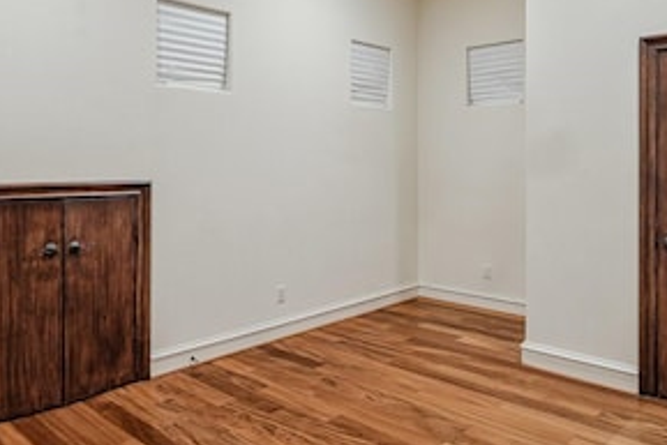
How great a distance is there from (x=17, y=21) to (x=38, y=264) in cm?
132

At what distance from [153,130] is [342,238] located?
2.00m

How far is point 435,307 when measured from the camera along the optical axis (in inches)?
219

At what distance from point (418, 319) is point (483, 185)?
4.48 ft

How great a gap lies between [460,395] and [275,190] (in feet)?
6.60

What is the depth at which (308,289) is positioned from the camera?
4858mm

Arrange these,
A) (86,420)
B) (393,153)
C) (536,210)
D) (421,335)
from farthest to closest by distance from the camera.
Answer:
(393,153) → (421,335) → (536,210) → (86,420)

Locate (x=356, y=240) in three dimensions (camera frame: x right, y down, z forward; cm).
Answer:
(22, 15, 527)

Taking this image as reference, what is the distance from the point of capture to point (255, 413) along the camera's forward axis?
3290mm

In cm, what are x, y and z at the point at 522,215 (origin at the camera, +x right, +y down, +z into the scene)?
(167, -8, 511)

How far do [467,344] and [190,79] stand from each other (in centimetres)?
279

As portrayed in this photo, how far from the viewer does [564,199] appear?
376cm

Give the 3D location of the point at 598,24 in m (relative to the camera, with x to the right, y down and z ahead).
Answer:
(1.65, -1.24, 3.51)

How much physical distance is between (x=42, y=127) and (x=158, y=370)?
1.66 metres

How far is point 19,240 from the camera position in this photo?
10.5ft

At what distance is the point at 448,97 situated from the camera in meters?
5.55

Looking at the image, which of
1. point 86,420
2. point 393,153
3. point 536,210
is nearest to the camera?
point 86,420

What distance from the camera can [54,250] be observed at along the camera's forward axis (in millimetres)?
3324

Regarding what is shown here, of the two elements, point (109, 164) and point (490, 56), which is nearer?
point (109, 164)

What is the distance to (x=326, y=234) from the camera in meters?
4.98

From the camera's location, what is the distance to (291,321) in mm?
4718

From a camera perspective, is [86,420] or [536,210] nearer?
[86,420]
